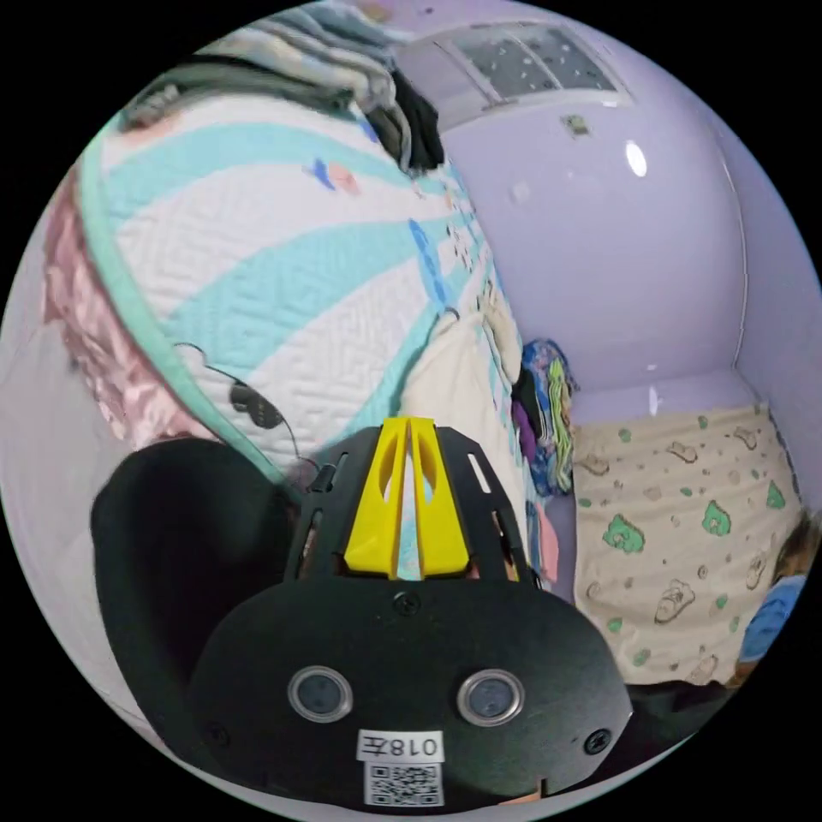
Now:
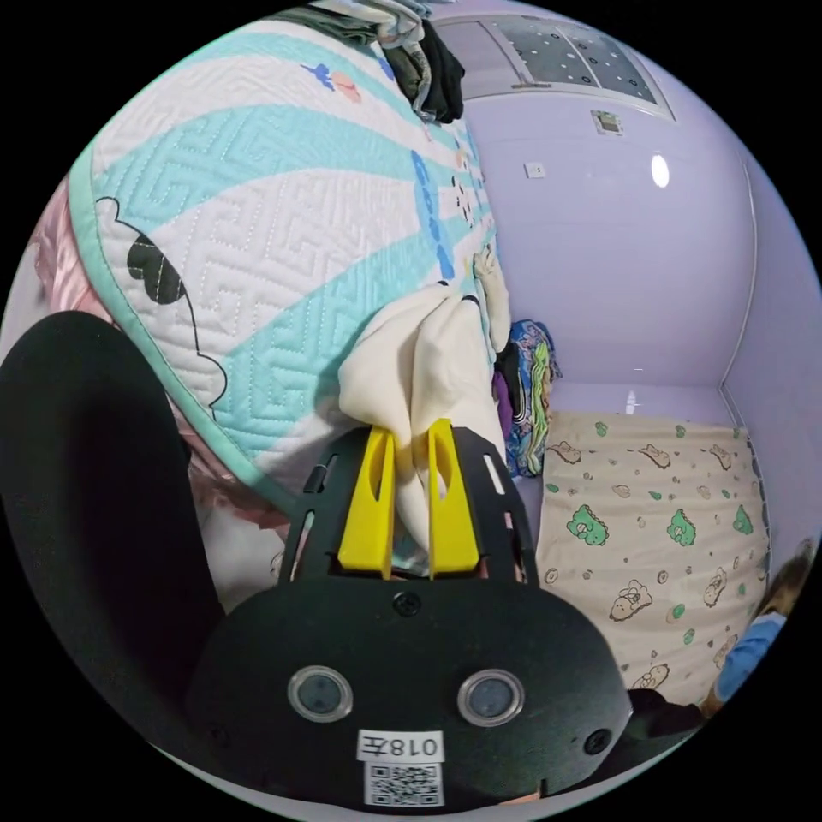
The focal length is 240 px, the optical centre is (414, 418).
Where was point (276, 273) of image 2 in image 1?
[338, 390]
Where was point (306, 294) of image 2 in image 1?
[360, 400]
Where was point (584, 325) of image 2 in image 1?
[593, 336]
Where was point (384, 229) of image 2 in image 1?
[402, 318]
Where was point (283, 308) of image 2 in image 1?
[346, 414]
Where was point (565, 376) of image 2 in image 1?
[582, 388]
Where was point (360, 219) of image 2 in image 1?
[384, 320]
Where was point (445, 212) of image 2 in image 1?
[446, 268]
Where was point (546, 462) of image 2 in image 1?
[576, 478]
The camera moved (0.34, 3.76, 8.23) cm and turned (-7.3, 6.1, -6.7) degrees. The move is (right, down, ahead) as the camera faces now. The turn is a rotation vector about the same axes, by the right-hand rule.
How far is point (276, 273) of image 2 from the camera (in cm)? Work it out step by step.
Match in image 1: (338, 390)
Lens distortion: too large to triangulate
Depth ≈ 14.1 cm
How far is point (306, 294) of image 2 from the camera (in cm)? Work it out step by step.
Match in image 1: (360, 400)
Lens distortion: too large to triangulate
Depth ≈ 16.8 cm
